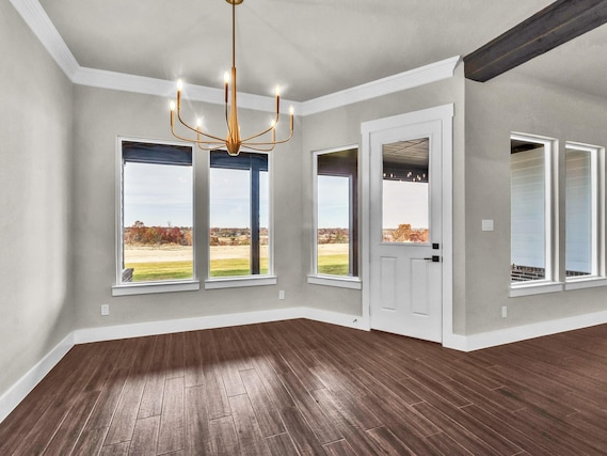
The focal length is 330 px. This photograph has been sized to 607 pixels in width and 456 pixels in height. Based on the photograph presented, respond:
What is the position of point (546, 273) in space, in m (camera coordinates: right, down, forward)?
(2.89, 0.55, 4.03)

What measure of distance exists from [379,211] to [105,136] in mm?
3197

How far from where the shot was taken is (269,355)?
321cm

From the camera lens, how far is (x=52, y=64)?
291cm

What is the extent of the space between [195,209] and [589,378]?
4112mm

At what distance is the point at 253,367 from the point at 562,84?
15.0ft

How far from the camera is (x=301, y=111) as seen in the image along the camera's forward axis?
4.51 metres

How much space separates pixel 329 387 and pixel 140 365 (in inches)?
66.8

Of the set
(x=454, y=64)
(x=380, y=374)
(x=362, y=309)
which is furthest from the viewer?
(x=362, y=309)

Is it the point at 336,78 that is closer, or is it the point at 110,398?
the point at 110,398

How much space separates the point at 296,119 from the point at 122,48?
2148 millimetres

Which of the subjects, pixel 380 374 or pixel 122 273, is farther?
pixel 122 273

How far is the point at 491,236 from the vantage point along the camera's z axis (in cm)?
354

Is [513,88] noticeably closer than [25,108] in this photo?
No

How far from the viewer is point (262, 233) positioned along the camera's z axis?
445cm

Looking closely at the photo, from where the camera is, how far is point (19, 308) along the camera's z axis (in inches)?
91.2

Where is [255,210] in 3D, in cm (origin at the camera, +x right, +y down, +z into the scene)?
(-64, -23, 441)

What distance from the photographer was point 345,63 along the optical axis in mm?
3461

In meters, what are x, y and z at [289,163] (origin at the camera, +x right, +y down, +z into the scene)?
(-0.19, -0.86, 4.49)

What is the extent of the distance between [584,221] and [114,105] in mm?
5915

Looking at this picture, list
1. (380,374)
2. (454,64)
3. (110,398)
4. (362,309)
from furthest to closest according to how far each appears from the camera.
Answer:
(362,309)
(454,64)
(380,374)
(110,398)

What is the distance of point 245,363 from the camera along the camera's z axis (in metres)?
3.00

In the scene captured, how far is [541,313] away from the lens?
3.84m
